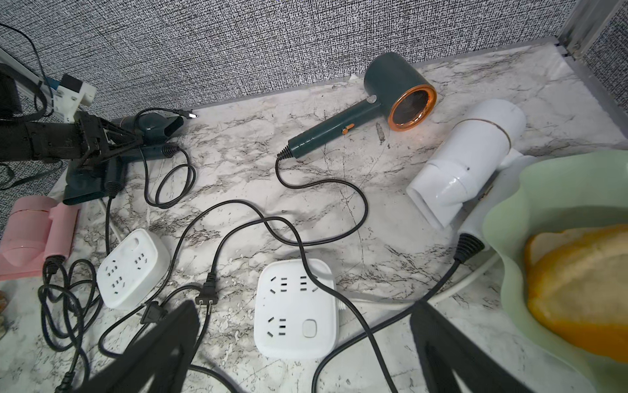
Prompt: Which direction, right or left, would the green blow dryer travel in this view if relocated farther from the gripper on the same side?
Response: Right.

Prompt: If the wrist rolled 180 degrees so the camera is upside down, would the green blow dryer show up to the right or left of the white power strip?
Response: Left.

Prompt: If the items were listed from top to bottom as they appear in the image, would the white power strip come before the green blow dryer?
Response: No.

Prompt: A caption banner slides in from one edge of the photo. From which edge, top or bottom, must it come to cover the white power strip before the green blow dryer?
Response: Bottom.

